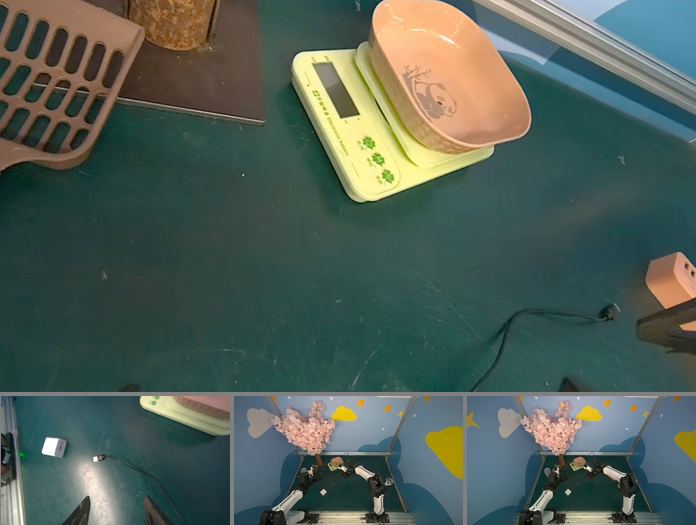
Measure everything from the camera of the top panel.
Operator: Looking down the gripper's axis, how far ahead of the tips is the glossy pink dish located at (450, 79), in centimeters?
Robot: 29.3 cm more.
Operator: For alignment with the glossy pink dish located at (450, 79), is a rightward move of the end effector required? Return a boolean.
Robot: true
